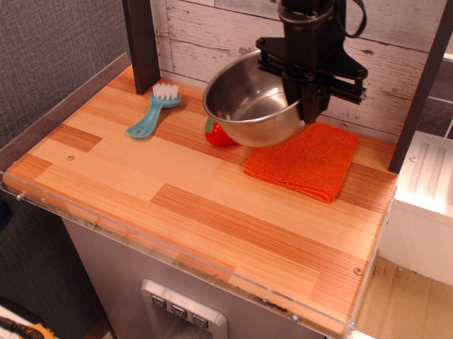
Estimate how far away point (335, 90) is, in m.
0.352
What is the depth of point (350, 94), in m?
0.345
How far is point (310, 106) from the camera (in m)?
0.373
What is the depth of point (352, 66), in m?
0.335
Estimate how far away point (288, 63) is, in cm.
36.8
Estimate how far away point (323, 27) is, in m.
0.323
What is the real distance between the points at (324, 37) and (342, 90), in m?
0.045
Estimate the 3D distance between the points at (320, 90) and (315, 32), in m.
0.053
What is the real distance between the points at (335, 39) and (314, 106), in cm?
5.7
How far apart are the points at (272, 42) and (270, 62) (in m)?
0.019
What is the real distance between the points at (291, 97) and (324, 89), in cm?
3.3
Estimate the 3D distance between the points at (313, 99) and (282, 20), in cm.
7.6
